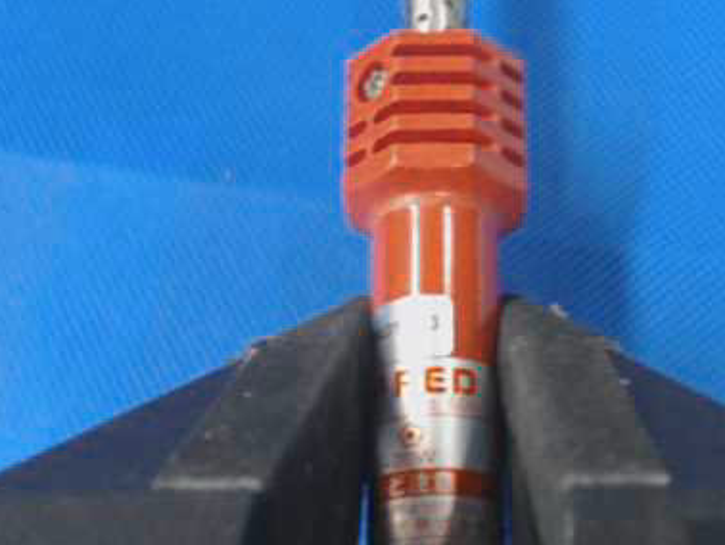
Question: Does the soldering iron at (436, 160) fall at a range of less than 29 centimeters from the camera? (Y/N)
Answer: Y

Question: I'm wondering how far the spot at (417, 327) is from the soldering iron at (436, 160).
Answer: The straight-line distance between the soldering iron at (436, 160) and the spot at (417, 327) is 2.1 centimeters.

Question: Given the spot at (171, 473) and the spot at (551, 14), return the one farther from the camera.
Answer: Out of the spot at (171, 473) and the spot at (551, 14), the one further from the camera is the spot at (551, 14).

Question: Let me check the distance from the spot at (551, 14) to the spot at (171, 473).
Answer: Measured in 3D, the distance from the spot at (551, 14) to the spot at (171, 473) is 12.9 centimeters.

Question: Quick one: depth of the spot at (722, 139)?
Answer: Seen from the camera, the spot at (722, 139) lies at a depth of 18.4 centimeters.

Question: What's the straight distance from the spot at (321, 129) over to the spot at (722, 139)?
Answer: The real-world distance between the spot at (321, 129) and the spot at (722, 139) is approximately 6.1 centimeters.

